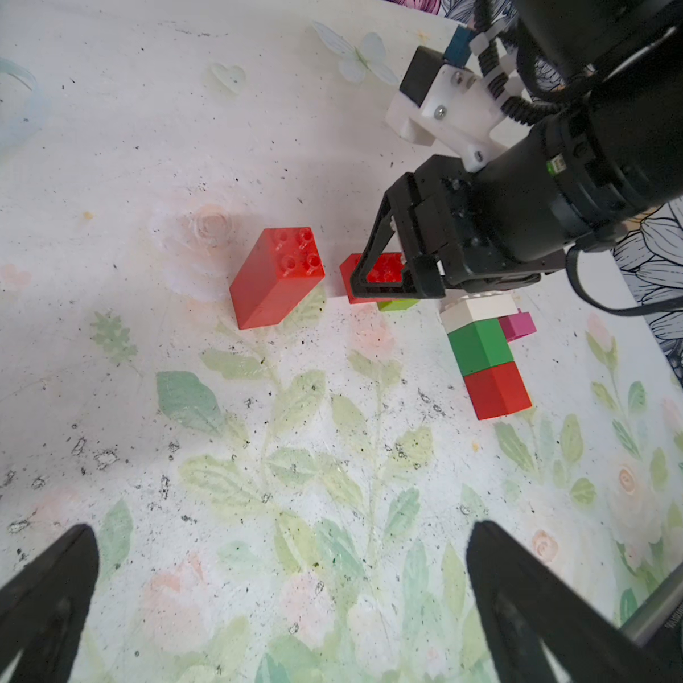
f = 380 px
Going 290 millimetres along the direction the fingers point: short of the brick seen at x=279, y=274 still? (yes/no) No.
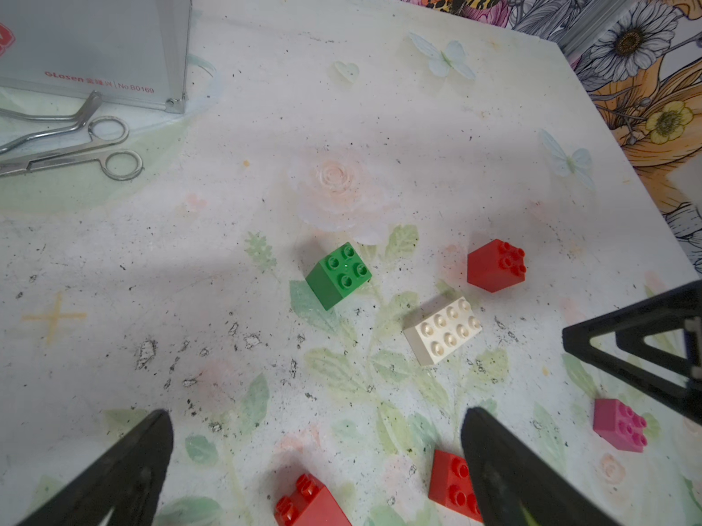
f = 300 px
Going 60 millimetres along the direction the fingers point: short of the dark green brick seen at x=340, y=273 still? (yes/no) Yes.
